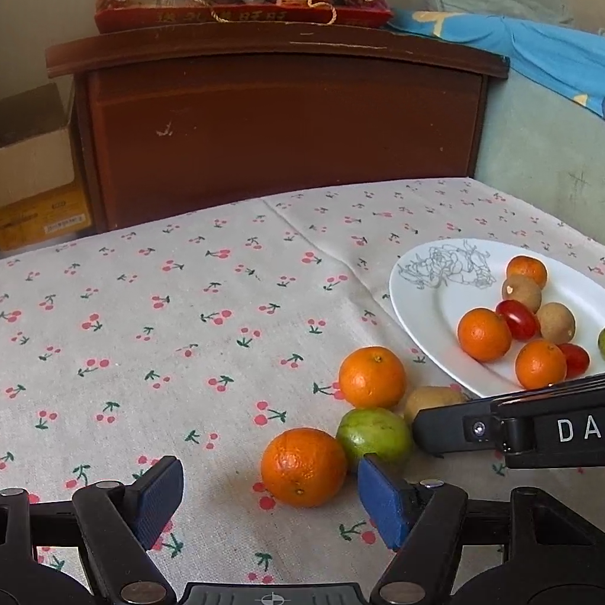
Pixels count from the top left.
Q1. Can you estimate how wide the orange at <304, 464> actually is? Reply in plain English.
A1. Probably around 3.2cm.

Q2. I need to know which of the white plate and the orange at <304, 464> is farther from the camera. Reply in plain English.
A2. That's the white plate.

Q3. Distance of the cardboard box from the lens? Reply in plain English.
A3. About 41.5cm.

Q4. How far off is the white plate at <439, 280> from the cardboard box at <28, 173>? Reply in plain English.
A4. Around 44.1cm, point to point.

